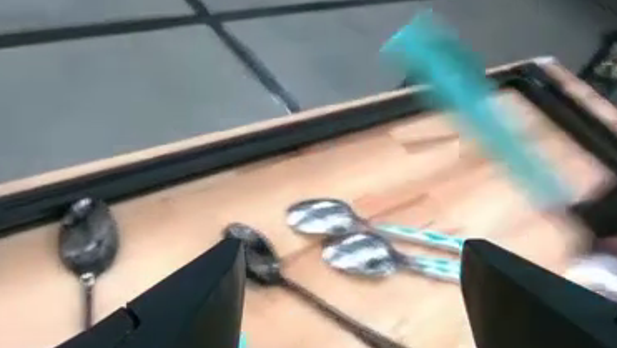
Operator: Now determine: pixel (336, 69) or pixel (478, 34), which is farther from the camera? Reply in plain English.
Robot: Pixel (478, 34) is deeper.
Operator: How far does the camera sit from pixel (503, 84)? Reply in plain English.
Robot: I'd estimate 0.77m.
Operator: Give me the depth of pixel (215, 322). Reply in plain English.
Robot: About 0.08m.
